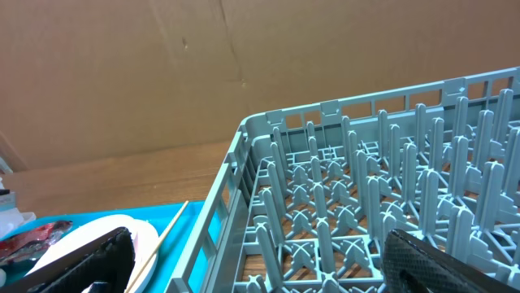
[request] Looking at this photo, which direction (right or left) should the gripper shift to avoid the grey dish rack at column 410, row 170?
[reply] left
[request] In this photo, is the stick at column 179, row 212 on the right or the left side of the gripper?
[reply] left
